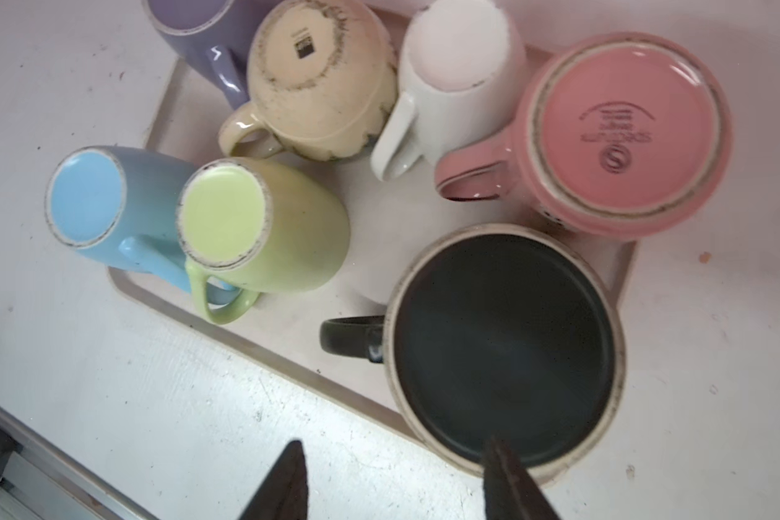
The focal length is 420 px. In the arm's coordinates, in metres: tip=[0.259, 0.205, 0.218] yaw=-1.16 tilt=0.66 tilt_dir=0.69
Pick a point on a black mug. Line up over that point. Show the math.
Black mug: pixel (502, 351)
Going straight down, the gripper lands at: (427, 380)
Error right in the picture ~ 0.034 m
Error up in the picture ~ 0.013 m
Picture right, in the arm's axes = (cos(yaw), sin(yaw)) = (cos(-1.16), sin(-1.16)) = (0.399, -0.917)
Picture up, in the arm's axes = (-sin(yaw), cos(yaw)) = (0.917, 0.399)
Move = error right * picture right + error up * picture up = 0.034 * (0.399, -0.917) + 0.013 * (0.917, 0.399) = (0.025, -0.026) m
Target = tip + move = (0.259, 0.205) + (0.025, -0.026) = (0.284, 0.179) m
Distance to move = sqrt(0.025**2 + (-0.026)**2) = 0.036 m
Already lined up (within 0.02 m)? 0.036 >= 0.02, so no
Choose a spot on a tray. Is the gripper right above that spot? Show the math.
Tray: pixel (376, 215)
Going straight down, the gripper lands at: (427, 380)
Error right in the picture ~ -0.048 m
Error up in the picture ~ 0.092 m
Picture right, in the arm's axes = (cos(yaw), sin(yaw)) = (cos(-1.16), sin(-1.16)) = (0.399, -0.917)
Picture up, in the arm's axes = (-sin(yaw), cos(yaw)) = (0.917, 0.399)
Move = error right * picture right + error up * picture up = -0.048 * (0.399, -0.917) + 0.092 * (0.917, 0.399) = (0.065, 0.081) m
Target = tip + move = (0.259, 0.205) + (0.065, 0.081) = (0.324, 0.286) m
Distance to move = sqrt(0.065**2 + 0.081**2) = 0.104 m
Lined up (within 0.02 m)? 0.104 >= 0.02, so no
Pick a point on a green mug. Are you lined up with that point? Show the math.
Green mug: pixel (224, 212)
Going straight down, the gripper lands at: (427, 380)
Error right in the picture ~ -0.108 m
Error up in the picture ~ 0.078 m
Picture right, in the arm's axes = (cos(yaw), sin(yaw)) = (cos(-1.16), sin(-1.16)) = (0.399, -0.917)
Picture up, in the arm's axes = (-sin(yaw), cos(yaw)) = (0.917, 0.399)
Move = error right * picture right + error up * picture up = -0.108 * (0.399, -0.917) + 0.078 * (0.917, 0.399) = (0.028, 0.130) m
Target = tip + move = (0.259, 0.205) + (0.028, 0.130) = (0.287, 0.335) m
Distance to move = sqrt(0.028**2 + 0.130**2) = 0.133 m
Lined up (within 0.02 m)? 0.133 >= 0.02, so no
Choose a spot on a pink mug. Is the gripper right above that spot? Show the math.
Pink mug: pixel (626, 125)
Going straight down, the gripper lands at: (427, 380)
Error right in the picture ~ 0.089 m
Error up in the picture ~ 0.102 m
Picture right, in the arm's axes = (cos(yaw), sin(yaw)) = (cos(-1.16), sin(-1.16)) = (0.399, -0.917)
Picture up, in the arm's axes = (-sin(yaw), cos(yaw)) = (0.917, 0.399)
Move = error right * picture right + error up * picture up = 0.089 * (0.399, -0.917) + 0.102 * (0.917, 0.399) = (0.129, -0.041) m
Target = tip + move = (0.259, 0.205) + (0.129, -0.041) = (0.388, 0.164) m
Distance to move = sqrt(0.129**2 + (-0.041)**2) = 0.135 m
Lined up (within 0.02 m)? 0.135 >= 0.02, so no
